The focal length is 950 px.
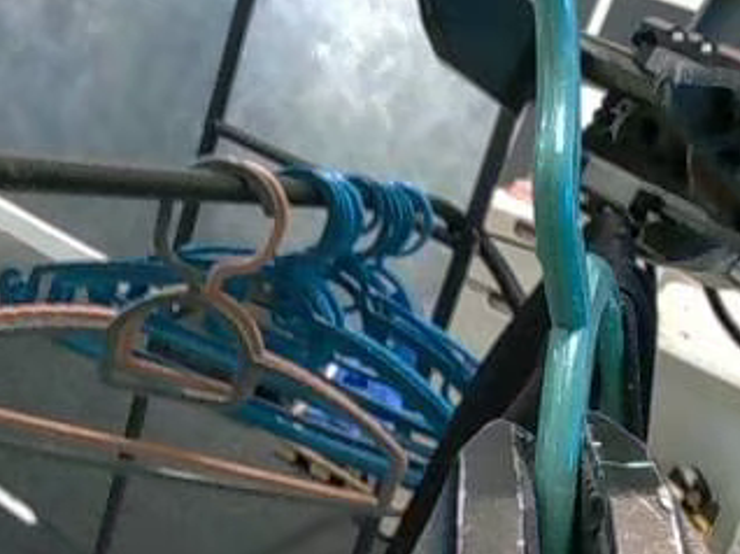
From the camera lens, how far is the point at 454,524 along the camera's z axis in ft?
0.259

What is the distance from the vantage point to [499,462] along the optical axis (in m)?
0.085

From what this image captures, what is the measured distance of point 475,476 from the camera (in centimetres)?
8.3

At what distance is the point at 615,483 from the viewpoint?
0.270ft

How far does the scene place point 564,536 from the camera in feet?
0.271

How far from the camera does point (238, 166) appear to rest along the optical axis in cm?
41.0

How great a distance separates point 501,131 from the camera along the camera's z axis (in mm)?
698
